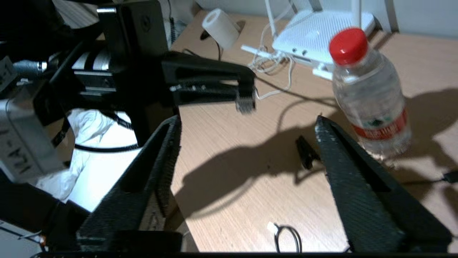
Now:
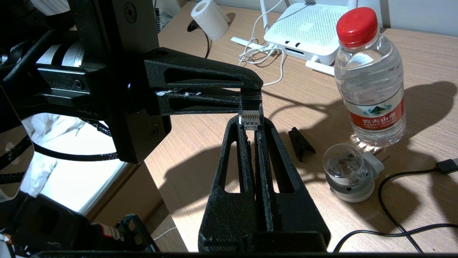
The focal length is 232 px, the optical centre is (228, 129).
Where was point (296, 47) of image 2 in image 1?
[303, 55]
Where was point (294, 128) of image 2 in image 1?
[301, 137]
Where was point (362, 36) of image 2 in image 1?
[353, 55]
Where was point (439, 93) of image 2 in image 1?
[448, 101]
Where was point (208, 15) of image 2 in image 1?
[218, 24]
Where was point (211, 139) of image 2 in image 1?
[222, 146]
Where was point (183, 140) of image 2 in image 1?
[197, 148]
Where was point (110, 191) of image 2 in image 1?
hidden
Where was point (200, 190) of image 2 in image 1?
[212, 196]
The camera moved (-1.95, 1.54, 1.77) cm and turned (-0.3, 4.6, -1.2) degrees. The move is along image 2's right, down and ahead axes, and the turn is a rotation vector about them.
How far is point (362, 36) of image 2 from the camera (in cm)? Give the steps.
In image 1: (353, 55)
Lens distortion: small
Without the rotation = (353, 55) rotated by (0.3, -4.6, 1.2) degrees = (332, 59)
Parallax in x = 332 - 362 = -30 px
Pixels from centre = 332 - 228 = 104 px
Depth = (focal length · move right - pixels from centre · move ahead) / parallax = (232 · (-1.95) - 104 · 1.77) / (-30) = (-452.4 - 184.08) / (-30) = -636.48 / (-30) = 21.2 cm
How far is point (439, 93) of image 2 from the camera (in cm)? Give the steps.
In image 1: (448, 101)
Lens distortion: too large to triangulate
Depth ≈ 32.2 cm
